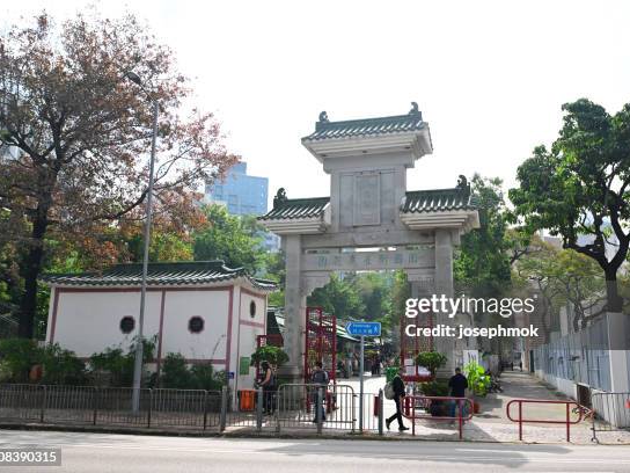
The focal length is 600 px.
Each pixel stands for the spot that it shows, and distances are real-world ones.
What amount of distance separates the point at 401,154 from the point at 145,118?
9423 millimetres

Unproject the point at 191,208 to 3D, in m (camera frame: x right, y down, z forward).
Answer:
(-4.77, -1.10, 23.39)

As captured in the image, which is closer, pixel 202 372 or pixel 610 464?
pixel 610 464

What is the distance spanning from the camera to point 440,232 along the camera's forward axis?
17.5 metres

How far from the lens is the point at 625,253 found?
949 inches

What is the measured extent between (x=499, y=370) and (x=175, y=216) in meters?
23.9

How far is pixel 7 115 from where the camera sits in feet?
67.3

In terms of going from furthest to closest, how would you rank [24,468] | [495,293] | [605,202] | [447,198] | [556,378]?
1. [495,293]
2. [556,378]
3. [605,202]
4. [447,198]
5. [24,468]

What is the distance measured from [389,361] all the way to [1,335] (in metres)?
31.7

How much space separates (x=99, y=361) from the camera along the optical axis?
19764mm

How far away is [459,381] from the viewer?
15.5 meters

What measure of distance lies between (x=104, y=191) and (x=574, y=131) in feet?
59.9

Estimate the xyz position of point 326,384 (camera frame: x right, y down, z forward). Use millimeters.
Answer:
(281, 3738, 15208)

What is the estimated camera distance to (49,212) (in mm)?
21629

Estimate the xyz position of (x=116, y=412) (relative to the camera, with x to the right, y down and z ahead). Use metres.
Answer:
(-5.20, 4.60, 15.87)

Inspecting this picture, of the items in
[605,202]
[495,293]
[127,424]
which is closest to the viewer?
[127,424]

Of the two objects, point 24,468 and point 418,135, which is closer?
point 24,468

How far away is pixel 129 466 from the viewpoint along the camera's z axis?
855 centimetres

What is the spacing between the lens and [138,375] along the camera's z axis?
17.3m

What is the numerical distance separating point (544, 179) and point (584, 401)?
9.04 metres

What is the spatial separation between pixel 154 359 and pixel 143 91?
9675 mm

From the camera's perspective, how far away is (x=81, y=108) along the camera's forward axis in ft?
67.1

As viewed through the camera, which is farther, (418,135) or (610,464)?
(418,135)
